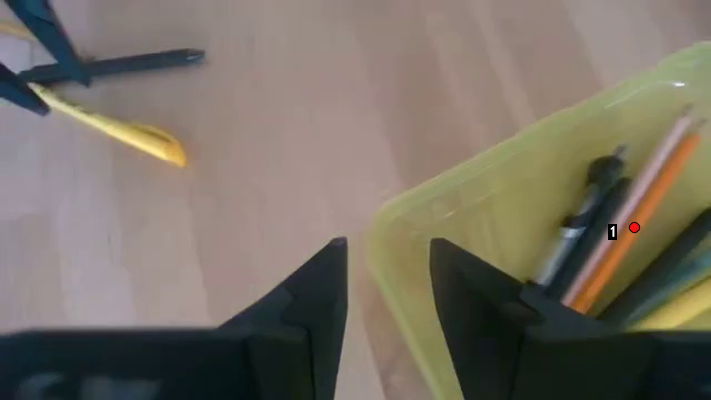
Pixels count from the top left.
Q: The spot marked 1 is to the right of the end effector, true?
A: Yes
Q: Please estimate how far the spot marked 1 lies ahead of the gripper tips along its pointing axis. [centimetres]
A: About 8.2 cm, forward only.
